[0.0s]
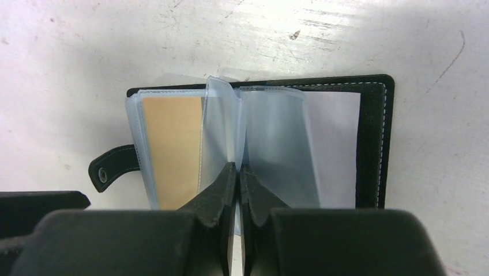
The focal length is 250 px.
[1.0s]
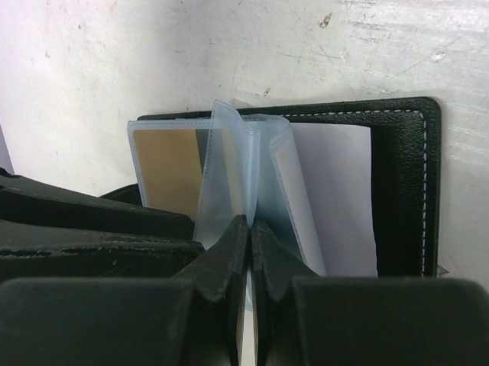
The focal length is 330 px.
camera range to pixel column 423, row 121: 3.6 inches
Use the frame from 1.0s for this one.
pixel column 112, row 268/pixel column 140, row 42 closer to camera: pixel column 112, row 268
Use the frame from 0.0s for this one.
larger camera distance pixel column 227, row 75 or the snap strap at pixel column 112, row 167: the snap strap at pixel column 112, row 167
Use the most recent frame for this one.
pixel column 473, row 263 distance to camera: 3.7 inches
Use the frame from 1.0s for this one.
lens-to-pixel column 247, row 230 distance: 4.9 inches
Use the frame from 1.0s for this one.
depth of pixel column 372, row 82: 3.9 inches
